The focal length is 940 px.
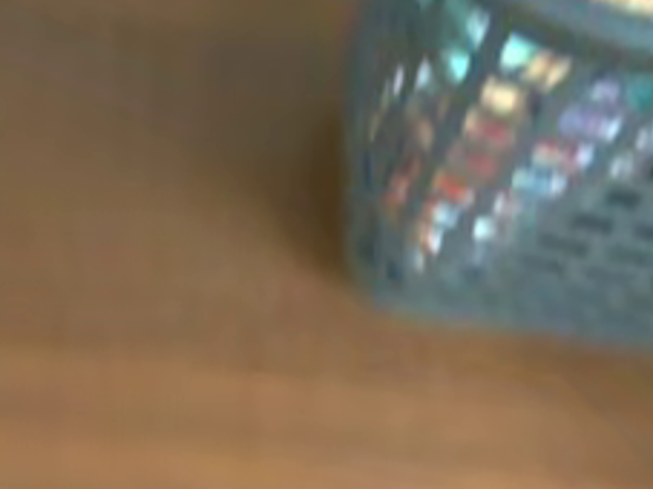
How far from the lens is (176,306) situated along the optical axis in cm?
55.0

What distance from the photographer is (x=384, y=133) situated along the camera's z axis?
51.5 centimetres

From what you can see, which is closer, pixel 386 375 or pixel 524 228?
pixel 524 228

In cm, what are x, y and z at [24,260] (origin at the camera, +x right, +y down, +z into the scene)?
(-18.0, 0.9, 53.9)

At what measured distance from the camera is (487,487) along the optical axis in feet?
1.770

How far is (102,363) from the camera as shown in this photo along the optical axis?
20.32 inches

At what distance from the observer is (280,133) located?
646 mm

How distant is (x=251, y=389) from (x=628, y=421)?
0.234 meters

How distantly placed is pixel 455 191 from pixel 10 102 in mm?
307

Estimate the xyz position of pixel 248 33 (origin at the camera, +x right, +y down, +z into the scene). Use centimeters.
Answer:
(-5.9, -15.1, 69.1)

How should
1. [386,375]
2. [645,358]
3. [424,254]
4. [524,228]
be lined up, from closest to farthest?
[524,228] → [424,254] → [386,375] → [645,358]

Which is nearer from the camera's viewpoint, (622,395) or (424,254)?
(424,254)

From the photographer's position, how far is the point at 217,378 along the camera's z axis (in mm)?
531

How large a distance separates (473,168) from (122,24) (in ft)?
1.061

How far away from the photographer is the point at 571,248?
51.0cm

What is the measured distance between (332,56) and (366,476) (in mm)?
319

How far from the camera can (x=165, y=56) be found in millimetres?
658

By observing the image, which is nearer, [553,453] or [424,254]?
[424,254]

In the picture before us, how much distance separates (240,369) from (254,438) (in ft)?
0.141

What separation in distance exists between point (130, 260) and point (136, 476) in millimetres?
137

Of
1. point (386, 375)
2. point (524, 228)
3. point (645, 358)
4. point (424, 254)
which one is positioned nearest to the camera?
point (524, 228)

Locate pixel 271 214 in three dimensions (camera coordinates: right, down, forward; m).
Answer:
(-0.037, -0.019, 0.607)

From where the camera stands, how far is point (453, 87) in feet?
1.377
